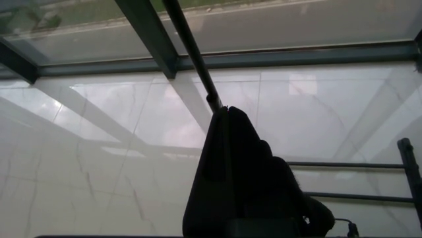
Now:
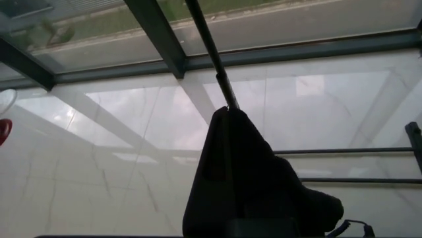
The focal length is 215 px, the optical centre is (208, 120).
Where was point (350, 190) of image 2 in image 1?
[338, 204]
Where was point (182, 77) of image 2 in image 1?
[173, 77]
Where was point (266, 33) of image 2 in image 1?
[262, 36]
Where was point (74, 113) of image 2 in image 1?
[60, 107]
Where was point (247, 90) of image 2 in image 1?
[240, 95]
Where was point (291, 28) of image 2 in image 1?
[288, 32]
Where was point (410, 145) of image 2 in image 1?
[401, 162]
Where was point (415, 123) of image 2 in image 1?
[407, 139]
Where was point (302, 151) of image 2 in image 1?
[292, 162]
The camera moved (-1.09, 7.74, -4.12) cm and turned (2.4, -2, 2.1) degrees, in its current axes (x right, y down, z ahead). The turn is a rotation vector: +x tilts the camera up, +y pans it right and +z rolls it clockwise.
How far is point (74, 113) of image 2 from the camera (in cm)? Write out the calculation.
Same point in image 1: (60, 107)
Lens distortion: small
Corrected for the turn = (60, 107) rotated by (-2.4, 2, -2.1) degrees = (71, 121)
Parallax in y = 121 - 113 = 8 px, too small to triangulate
Depth: about 164.5 cm
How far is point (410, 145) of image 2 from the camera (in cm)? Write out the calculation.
Same point in image 1: (401, 162)
Lens distortion: too large to triangulate
Depth: about 93.7 cm
